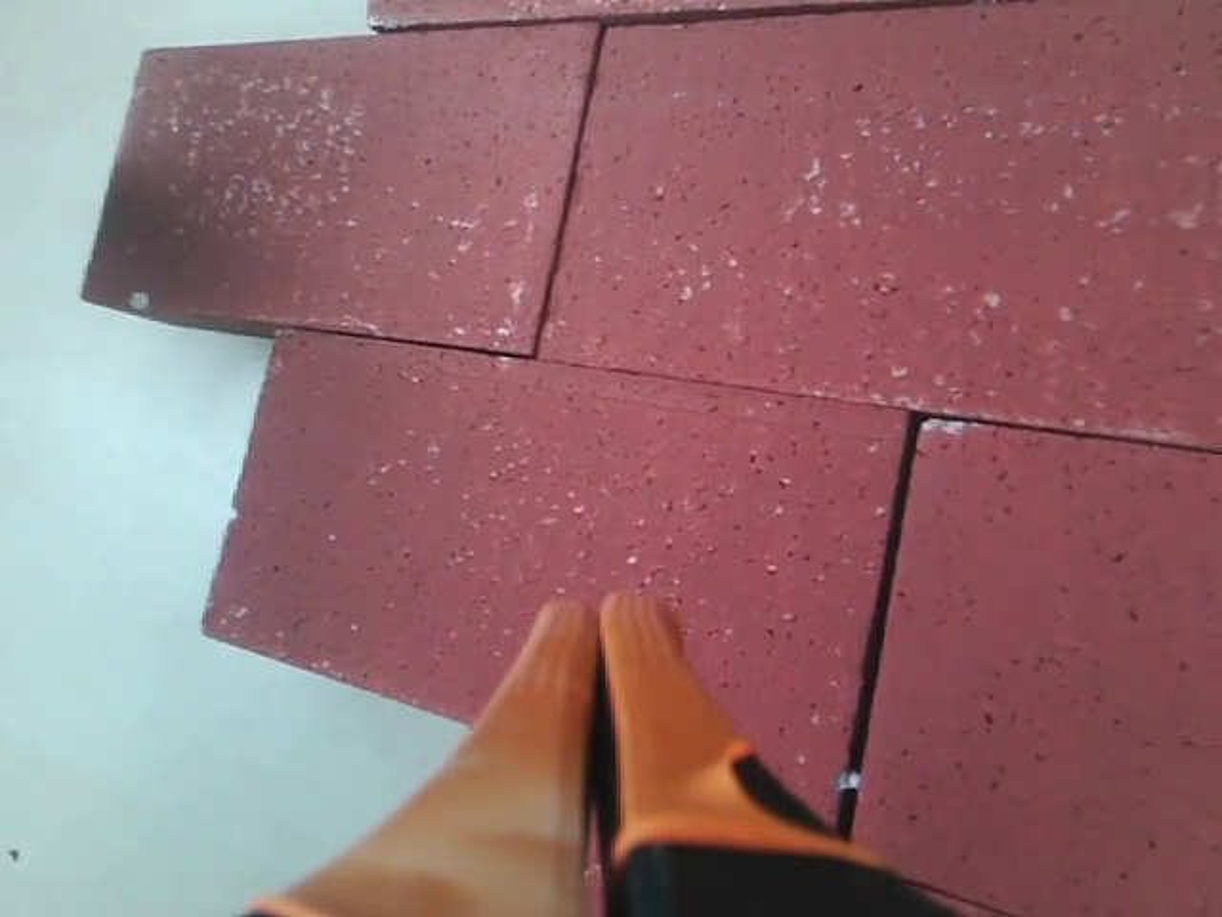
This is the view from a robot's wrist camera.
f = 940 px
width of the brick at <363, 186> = 11.8 centimetres
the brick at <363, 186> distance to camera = 36.6 centimetres
